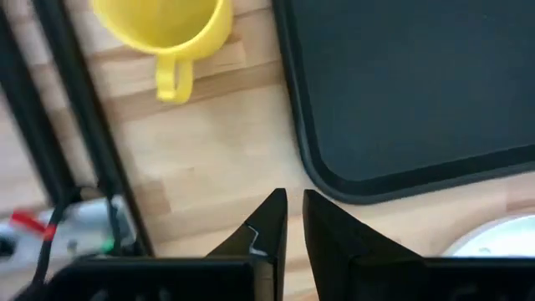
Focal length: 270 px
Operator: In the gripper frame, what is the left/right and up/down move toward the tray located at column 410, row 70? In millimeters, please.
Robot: Move 136 millimeters right and 41 millimeters up.
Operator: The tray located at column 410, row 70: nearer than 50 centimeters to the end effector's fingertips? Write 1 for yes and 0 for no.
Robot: 1
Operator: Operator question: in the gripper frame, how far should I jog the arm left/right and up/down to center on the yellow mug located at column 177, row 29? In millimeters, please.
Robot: Move 100 millimeters left and 79 millimeters up.
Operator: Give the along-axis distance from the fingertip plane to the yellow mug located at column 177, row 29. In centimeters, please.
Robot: Around 18.8 centimeters forward.
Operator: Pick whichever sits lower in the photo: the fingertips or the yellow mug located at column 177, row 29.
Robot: The fingertips are lower in the photo.
